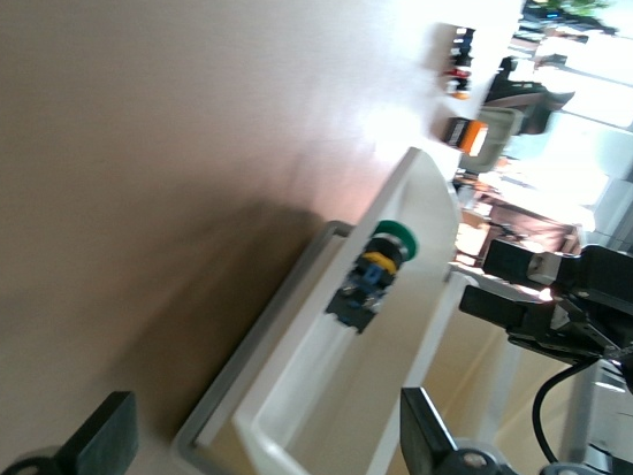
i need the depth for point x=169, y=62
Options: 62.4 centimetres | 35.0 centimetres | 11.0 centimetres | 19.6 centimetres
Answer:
19.6 centimetres
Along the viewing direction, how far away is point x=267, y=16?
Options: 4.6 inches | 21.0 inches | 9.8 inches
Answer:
9.8 inches
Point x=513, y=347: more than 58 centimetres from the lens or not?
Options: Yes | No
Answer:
No
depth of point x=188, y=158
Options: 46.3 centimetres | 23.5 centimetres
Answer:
23.5 centimetres
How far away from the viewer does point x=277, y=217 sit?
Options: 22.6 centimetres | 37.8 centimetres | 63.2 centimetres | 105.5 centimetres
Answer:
37.8 centimetres
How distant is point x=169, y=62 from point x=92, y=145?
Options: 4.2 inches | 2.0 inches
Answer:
2.0 inches
